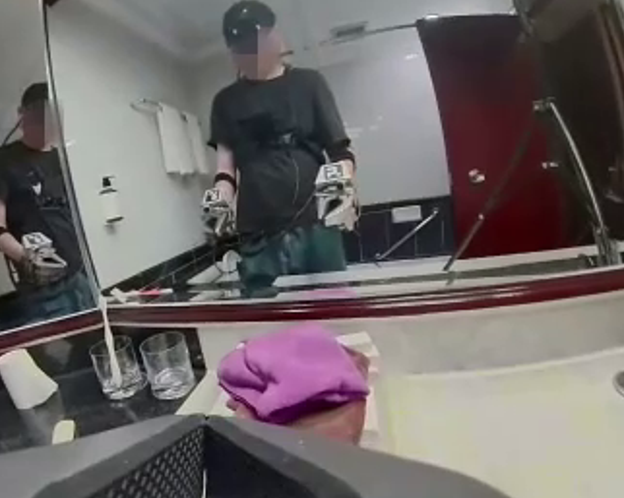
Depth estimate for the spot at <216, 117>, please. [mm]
The camera is 1095 millimetres from the spot at <216, 117>.
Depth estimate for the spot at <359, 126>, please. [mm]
The camera is 2376 millimetres from the spot at <359, 126>.
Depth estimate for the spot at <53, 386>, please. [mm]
The camera is 372 millimetres from the spot at <53, 386>.
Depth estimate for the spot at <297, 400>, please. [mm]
The camera is 267 millimetres from the spot at <297, 400>.
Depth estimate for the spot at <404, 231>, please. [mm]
The camera is 2642 millimetres from the spot at <404, 231>.
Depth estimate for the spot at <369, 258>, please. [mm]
The camera is 2710 millimetres from the spot at <369, 258>.
